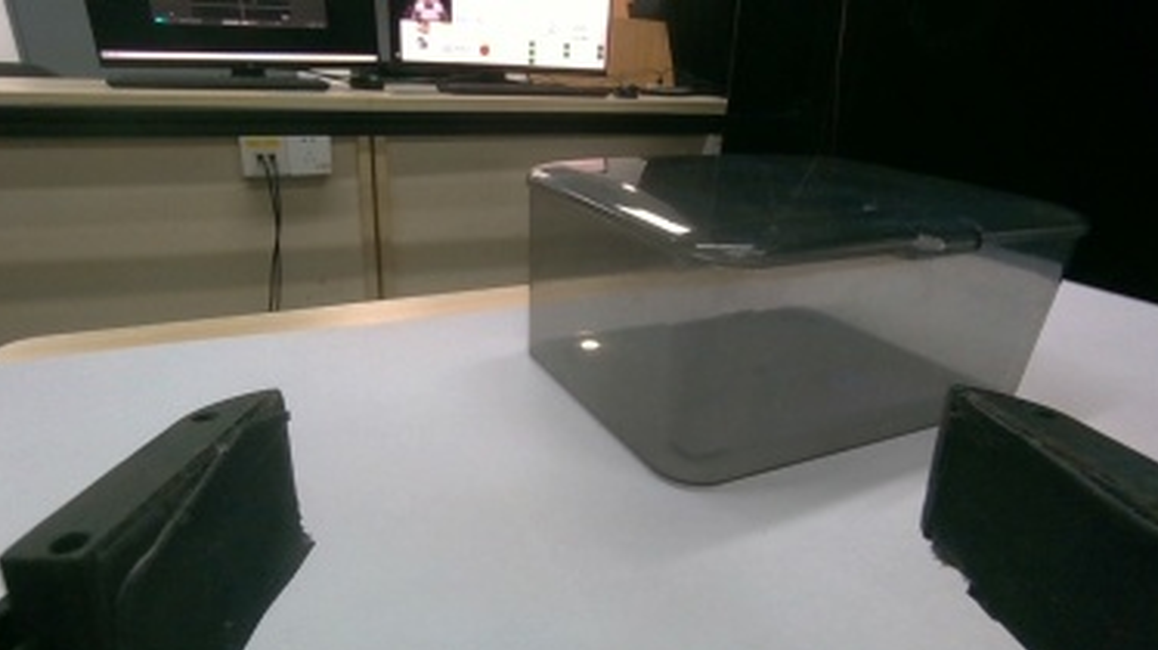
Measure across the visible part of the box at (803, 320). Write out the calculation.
True size ≈ 25.1 cm
Opposite edges: (531, 320), (1041, 320)
Apparent size = 1041 − 531 = 510 px
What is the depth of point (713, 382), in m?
0.254
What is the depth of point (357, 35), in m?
1.607
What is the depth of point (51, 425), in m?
0.299
